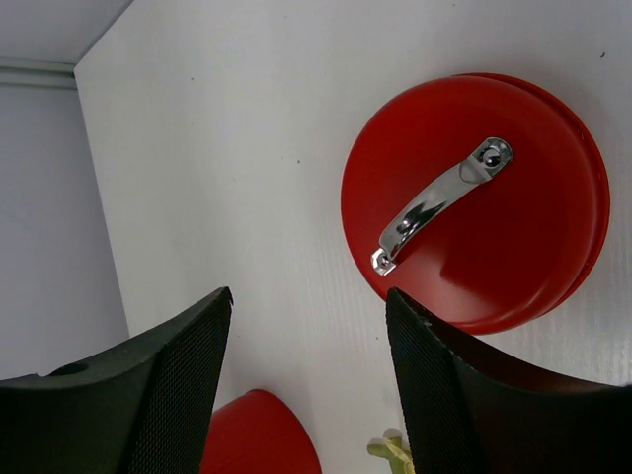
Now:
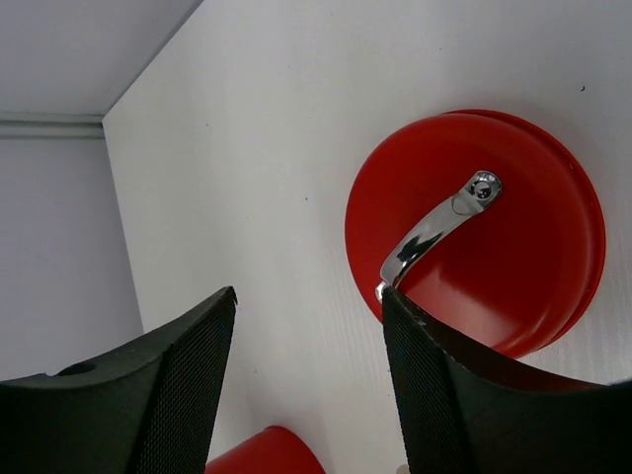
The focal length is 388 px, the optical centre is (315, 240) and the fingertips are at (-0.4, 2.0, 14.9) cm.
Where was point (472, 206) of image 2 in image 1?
[480, 175]
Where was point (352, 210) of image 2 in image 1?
[350, 175]
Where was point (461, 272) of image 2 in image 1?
[462, 242]
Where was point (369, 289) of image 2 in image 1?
[365, 257]
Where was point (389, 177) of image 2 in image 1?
[392, 141]
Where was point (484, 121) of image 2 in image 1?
[495, 85]
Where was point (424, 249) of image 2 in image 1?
[426, 218]
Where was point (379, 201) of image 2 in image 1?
[380, 167]
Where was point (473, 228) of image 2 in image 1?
[478, 198]
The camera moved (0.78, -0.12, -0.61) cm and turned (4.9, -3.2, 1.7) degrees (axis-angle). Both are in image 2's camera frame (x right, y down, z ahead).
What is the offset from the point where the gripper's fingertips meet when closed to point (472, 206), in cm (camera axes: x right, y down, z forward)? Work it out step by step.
In image 1: (480, 175)
Lens distortion: small
Corrected for the turn = (480, 175) rotated by (-4.9, 3.2, -1.7) degrees = (503, 202)
Shift in x = 503 - 472 = 31 px
Pixels from centre = 503 - 315 = 188 px
Depth = (focal length * move right - pixels from centre * move ahead) / shift = (388 * 0.78 - 188 * (-0.61)) / 31 = (302.64 - (-114.68)) / 31 = 417.32 / 31 = 13.5 cm
Right of the camera = (x - centre x) * depth / focal length = (472 - 315) * 13.5 / 388 = 5.5 cm
Down from the camera = (y - centre y) * depth / focal length = (206 - 240) * 13.5 / 388 = -1.2 cm
Offset = (right, down, depth) - fingertips = (5.5, -1.2, 13.5) - (-0.4, 2.0, 14.9) = (5.9, -3.2, -1.4) cm
Would the fingertips close on that exact spot? no
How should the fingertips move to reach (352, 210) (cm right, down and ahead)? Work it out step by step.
In image 1: (350, 175)
Lens distortion: small
Corrected for the turn = (350, 175) rotated by (-4.9, 3.2, -1.7) degrees = (370, 207)
Shift in x = 370 - 352 = 18 px
Pixels from centre = 370 - 315 = 55 px
Depth = (focal length * move right - pixels from centre * move ahead) / shift = (388 * 0.78 - 55 * (-0.61)) / 18 = (302.64 - (-33.55)) / 18 = 336.19 / 18 = 18.7 cm
Right of the camera = (x - centre x) * depth / focal length = (352 - 315) * 18.7 / 388 = 1.8 cm
Down from the camera = (y - centre y) * depth / focal length = (210 - 240) * 18.7 / 388 = -1.4 cm
Offset = (right, down, depth) - fingertips = (1.8, -1.4, 18.7) - (-0.4, 2.0, 14.9) = (2.2, -3.4, 3.8) cm
Would the fingertips close on that exact spot? no
